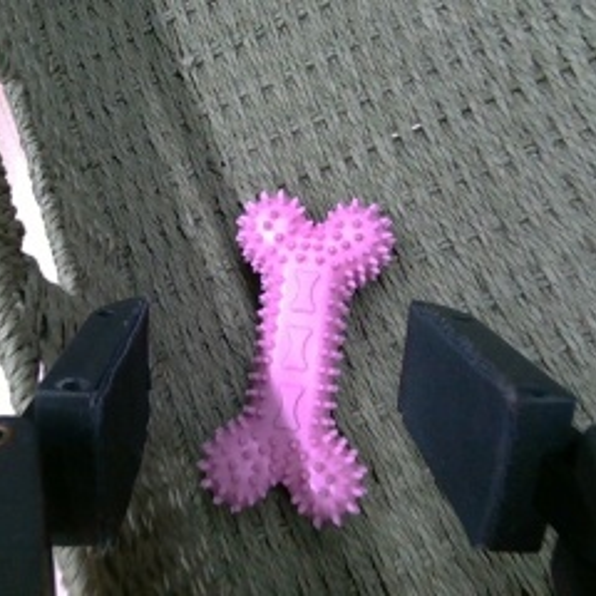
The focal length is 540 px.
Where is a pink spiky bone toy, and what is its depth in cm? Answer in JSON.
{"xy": [279, 443], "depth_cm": 18.4}
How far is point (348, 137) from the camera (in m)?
0.229
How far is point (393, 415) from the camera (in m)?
0.205
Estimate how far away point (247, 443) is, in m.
0.185
